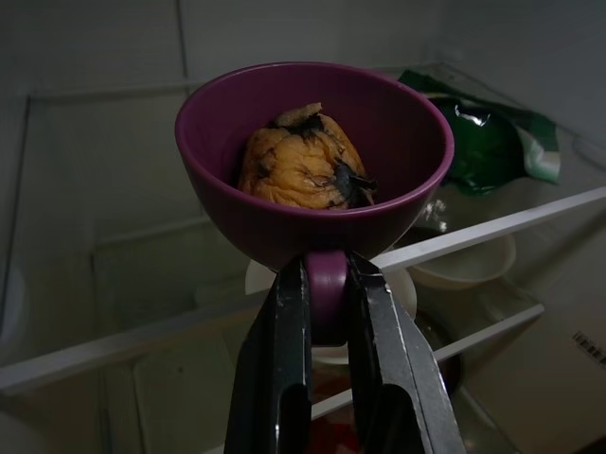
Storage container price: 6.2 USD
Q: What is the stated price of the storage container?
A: 6.2 USD
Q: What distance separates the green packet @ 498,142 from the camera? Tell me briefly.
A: 231 mm from the camera.
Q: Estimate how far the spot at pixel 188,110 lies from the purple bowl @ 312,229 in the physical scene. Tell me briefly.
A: About 66 mm.
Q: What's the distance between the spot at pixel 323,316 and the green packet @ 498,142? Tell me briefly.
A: About 191 mm.
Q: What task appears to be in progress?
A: Moving a bowl into or out of a refrigerator
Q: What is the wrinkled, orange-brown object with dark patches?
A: A shriveled fruit or vegetable
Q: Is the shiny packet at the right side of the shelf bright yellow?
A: No, the shiny packet at the right is green.
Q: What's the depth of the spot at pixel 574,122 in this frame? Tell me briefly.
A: Roughly 319 mm.
